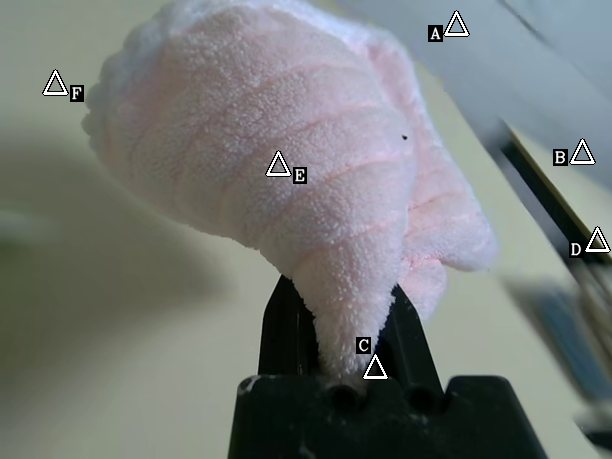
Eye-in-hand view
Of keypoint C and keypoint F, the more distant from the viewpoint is keypoint F.
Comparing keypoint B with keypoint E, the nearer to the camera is keypoint E.
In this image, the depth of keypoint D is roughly 42 inches.
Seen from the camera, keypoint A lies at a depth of 52 inches.
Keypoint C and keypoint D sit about 50 inches from each other.
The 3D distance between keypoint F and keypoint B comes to 88 inches.
